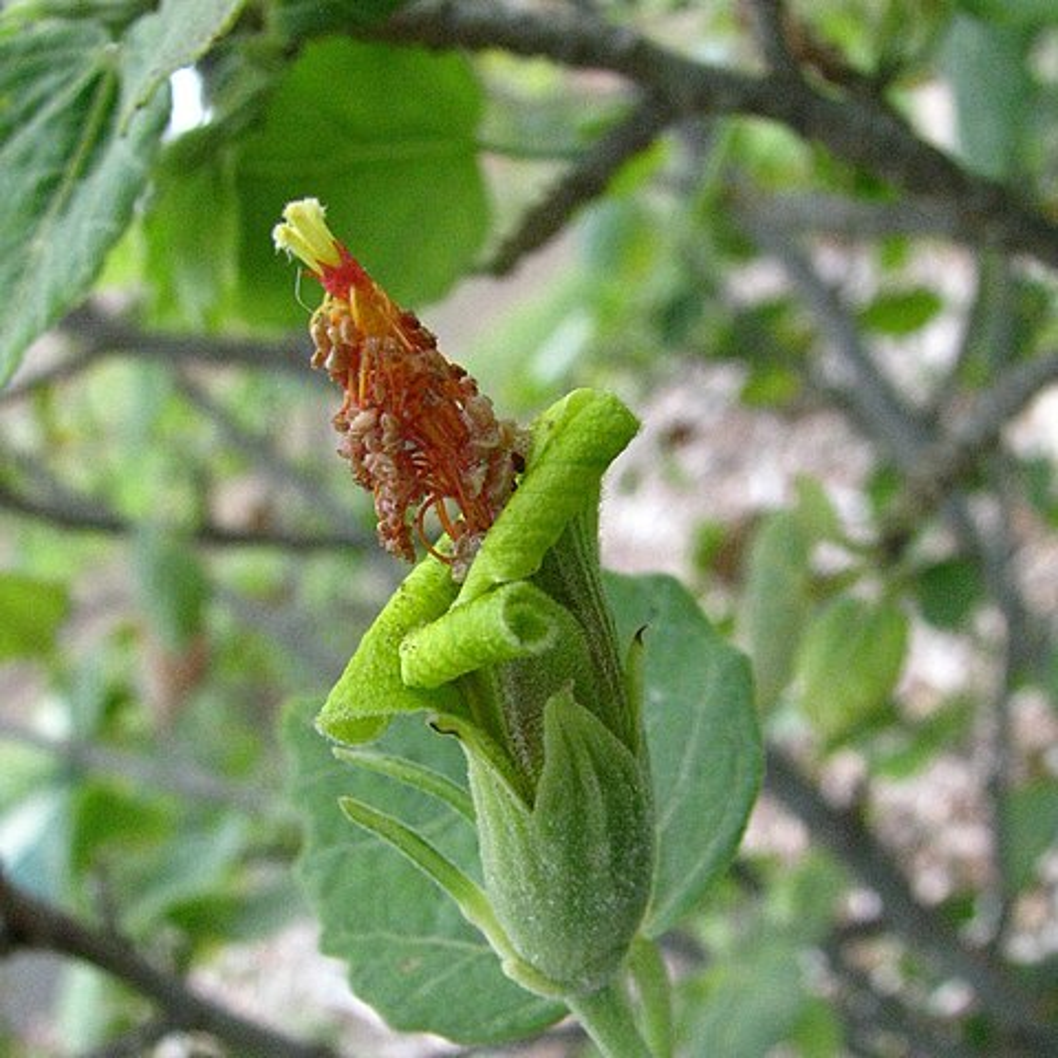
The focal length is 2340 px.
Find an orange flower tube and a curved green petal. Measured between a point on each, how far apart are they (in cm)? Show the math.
Orange flower tube: at (402, 406), depth ≈ 14.8 cm
Curved green petal: at (552, 486), depth ≈ 13.8 cm
Difference across the image ≈ 1.1 cm
Depth difference = 14.8 − 13.8 = 1.0 cm
Straight-line distance = √(difference across the image² + depth difference²) = √(1.1² + 1.0²) = 1.5 cm
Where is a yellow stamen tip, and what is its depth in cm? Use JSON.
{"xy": [307, 234], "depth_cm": 14.7}
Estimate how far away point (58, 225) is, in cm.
16.5
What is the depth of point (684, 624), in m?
0.192
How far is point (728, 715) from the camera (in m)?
0.185
